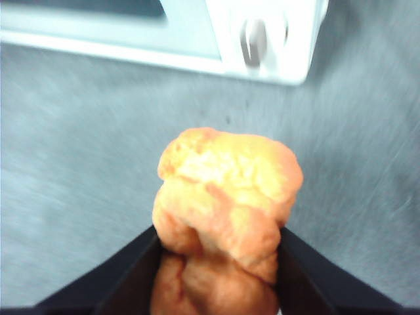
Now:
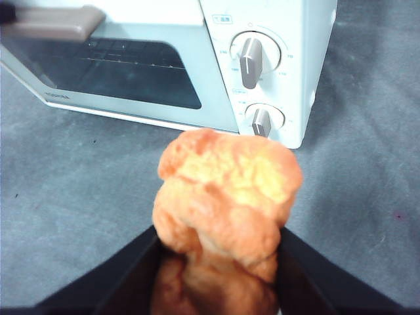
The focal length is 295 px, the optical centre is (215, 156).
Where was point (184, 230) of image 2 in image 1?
moved
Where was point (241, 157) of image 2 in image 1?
moved
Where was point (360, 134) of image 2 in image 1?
[382, 62]
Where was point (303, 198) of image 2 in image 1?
[306, 149]
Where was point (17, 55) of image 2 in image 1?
out of view
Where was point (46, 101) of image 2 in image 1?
out of view
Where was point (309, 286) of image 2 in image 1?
on the gripper
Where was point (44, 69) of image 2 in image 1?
out of view
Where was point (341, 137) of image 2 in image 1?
[357, 66]
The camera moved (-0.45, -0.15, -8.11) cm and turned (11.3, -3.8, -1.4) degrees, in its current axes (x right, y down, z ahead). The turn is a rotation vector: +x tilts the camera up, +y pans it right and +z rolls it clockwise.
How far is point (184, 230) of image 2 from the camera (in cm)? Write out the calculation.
Same point in image 1: it moved, so can't triangulate
Depth by eye ≈ 9.2 cm
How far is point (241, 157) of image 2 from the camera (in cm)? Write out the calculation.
Same point in image 1: it moved, so can't triangulate
Depth by eye ≈ 9.6 cm
